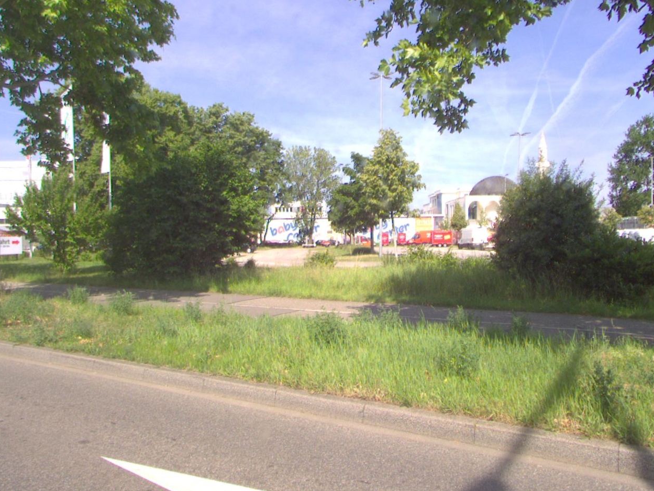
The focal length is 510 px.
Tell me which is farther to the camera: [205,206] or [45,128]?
[205,206]

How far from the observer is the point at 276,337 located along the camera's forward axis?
757cm

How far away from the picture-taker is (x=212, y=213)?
19.4 m

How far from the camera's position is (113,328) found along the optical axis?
8.74 meters

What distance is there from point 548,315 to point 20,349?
9.76 m

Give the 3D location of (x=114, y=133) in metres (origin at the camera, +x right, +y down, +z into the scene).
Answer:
(-6.01, -3.05, 14.79)

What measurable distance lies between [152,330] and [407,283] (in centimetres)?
781

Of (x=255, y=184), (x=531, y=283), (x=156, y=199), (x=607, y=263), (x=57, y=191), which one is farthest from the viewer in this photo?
(x=57, y=191)

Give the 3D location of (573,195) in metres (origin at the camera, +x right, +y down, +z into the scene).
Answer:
(6.12, -1.20, 12.61)

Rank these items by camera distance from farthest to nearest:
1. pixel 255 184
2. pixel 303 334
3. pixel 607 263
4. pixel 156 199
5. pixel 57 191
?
pixel 57 191
pixel 255 184
pixel 156 199
pixel 607 263
pixel 303 334

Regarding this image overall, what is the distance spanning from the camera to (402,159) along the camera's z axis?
76.9ft

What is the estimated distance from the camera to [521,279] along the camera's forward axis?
42.3 feet

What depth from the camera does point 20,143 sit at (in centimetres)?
1581

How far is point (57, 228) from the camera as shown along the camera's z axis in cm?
2436

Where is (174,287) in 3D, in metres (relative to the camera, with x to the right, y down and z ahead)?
(-5.25, 1.38, 17.88)

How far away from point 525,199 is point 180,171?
37.3 ft

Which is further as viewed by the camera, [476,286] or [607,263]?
[476,286]

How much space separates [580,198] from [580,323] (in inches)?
166

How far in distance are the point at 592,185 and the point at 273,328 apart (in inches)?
366

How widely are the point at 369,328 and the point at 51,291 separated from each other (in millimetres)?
14743

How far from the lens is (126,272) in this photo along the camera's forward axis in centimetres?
2112

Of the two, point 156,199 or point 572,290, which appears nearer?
point 572,290

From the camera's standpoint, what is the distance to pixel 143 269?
19225 millimetres
